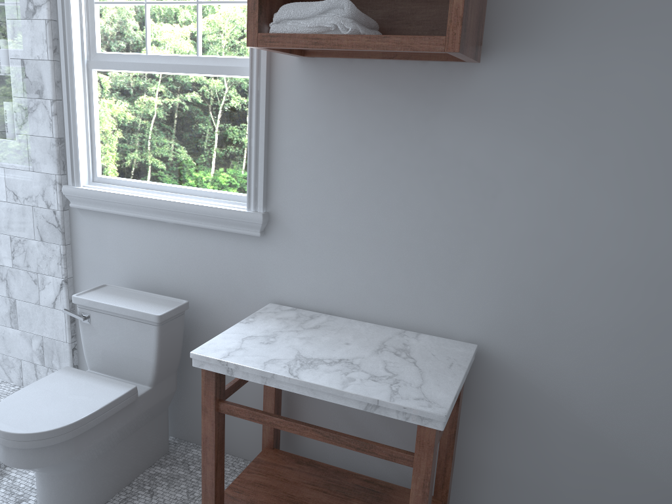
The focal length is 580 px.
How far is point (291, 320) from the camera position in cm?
217

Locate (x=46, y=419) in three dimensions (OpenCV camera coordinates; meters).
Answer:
(-0.99, 0.57, 1.99)

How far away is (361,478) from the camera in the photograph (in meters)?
2.24

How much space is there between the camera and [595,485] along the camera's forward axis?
201cm

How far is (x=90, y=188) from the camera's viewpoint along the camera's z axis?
2546mm

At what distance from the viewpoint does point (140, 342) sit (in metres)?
2.32

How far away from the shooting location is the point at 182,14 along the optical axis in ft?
45.3

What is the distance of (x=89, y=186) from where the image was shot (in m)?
2.58

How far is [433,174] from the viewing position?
6.53 feet

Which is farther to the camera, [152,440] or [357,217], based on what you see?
[152,440]

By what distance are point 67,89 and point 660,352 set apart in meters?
2.49

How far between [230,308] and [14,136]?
3658 mm

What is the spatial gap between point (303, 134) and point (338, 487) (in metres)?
1.32

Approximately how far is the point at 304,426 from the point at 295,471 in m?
0.56

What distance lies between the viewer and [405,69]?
6.40 feet

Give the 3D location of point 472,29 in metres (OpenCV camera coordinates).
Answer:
(0.39, -0.63, 1.65)

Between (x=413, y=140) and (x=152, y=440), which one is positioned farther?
(x=152, y=440)

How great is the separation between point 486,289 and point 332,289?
58 centimetres

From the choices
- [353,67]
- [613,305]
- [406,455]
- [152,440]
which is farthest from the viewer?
[152,440]

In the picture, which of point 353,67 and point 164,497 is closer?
point 353,67

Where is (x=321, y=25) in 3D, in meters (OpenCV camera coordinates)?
(-0.04, -0.65, 1.67)

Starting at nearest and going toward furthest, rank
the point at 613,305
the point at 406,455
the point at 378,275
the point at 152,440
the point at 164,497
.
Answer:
the point at 406,455 → the point at 613,305 → the point at 378,275 → the point at 164,497 → the point at 152,440

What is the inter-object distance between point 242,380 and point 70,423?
1.93 feet
